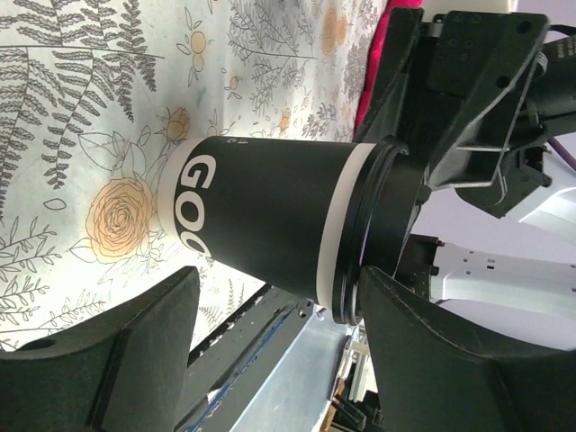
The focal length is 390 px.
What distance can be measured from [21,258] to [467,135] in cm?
22.4

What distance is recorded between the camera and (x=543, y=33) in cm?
21.2

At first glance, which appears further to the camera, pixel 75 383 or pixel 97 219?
pixel 97 219

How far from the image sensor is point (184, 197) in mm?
188

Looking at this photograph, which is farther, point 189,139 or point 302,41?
point 302,41

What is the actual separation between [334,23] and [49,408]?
400 mm

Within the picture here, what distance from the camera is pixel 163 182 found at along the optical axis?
0.198 meters

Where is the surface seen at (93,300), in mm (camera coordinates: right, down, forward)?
(-88, 38, 174)

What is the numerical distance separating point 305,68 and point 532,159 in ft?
0.735

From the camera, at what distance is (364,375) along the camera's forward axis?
1470 millimetres

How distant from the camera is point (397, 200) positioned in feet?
0.498

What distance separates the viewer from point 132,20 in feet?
0.523

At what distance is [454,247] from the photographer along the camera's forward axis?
507 millimetres

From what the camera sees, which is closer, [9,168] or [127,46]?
[9,168]

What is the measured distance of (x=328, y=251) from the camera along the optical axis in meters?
0.152

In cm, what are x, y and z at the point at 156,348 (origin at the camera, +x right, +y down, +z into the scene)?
(-3.4, 3.4, 9.8)

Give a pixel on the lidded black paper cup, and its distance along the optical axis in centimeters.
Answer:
[272,220], 16.5 centimeters

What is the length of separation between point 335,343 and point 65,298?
732 millimetres
